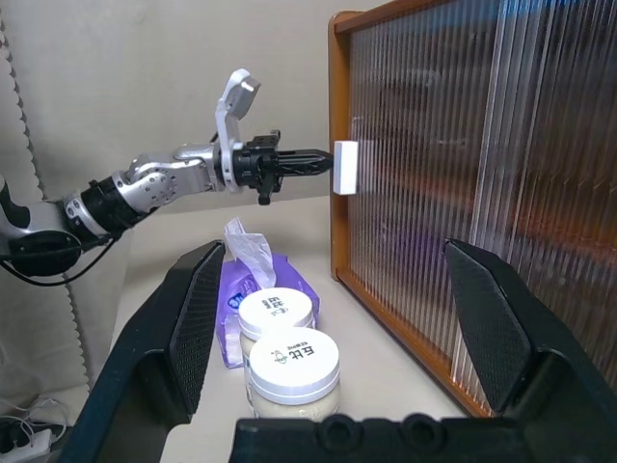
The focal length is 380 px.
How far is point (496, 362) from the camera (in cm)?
7.8
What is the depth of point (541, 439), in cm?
7.0
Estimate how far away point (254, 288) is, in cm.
34.7
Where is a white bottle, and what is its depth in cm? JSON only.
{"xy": [294, 361], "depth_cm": 21.9}
